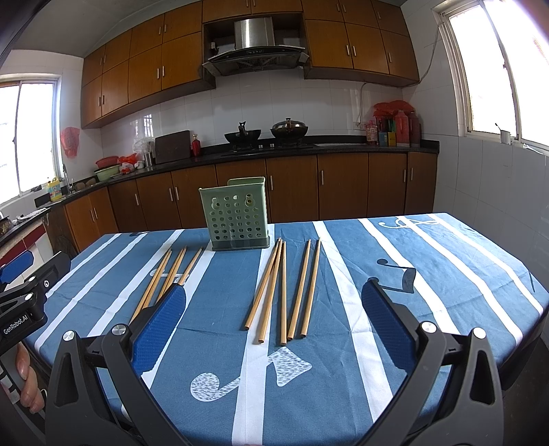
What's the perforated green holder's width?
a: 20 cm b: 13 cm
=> b
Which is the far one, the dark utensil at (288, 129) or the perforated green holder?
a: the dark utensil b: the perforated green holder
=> a
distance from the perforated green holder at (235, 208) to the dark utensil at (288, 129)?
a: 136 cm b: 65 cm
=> a
